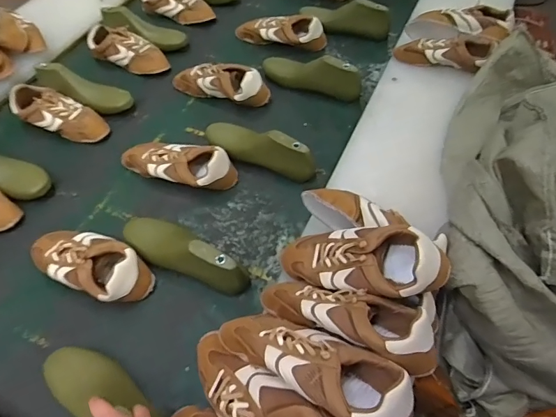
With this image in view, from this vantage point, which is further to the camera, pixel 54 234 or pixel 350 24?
pixel 350 24

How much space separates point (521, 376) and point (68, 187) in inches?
35.96

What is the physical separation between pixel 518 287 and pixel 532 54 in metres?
0.570

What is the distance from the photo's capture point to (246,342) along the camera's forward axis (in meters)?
0.492

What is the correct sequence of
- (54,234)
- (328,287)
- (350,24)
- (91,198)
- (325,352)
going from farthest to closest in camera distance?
(350,24) > (91,198) > (54,234) > (328,287) > (325,352)

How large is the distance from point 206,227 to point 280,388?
15.44 inches

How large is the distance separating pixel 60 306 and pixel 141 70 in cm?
64.0

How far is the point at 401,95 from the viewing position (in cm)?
88.0

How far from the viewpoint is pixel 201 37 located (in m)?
1.183

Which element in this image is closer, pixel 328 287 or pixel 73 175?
pixel 328 287

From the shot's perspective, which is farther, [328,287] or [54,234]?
[54,234]

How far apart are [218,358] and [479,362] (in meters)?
0.421

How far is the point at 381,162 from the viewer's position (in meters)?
0.814

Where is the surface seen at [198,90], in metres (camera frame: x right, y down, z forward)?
(-0.197, -0.295, 1.010)

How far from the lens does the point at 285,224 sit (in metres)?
0.796

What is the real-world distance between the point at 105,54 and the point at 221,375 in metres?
0.932

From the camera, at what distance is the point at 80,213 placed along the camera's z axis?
0.843m

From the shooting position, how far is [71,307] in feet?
2.405

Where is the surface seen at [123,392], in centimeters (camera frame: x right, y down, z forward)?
(-23.2, 27.6, 62.4)

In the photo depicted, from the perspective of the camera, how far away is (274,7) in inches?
49.27

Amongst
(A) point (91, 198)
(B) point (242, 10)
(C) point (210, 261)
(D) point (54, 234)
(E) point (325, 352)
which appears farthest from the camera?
(B) point (242, 10)

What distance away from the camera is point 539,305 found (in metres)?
0.574

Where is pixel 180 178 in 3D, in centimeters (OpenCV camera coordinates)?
(-19.7, -6.0, 82.5)
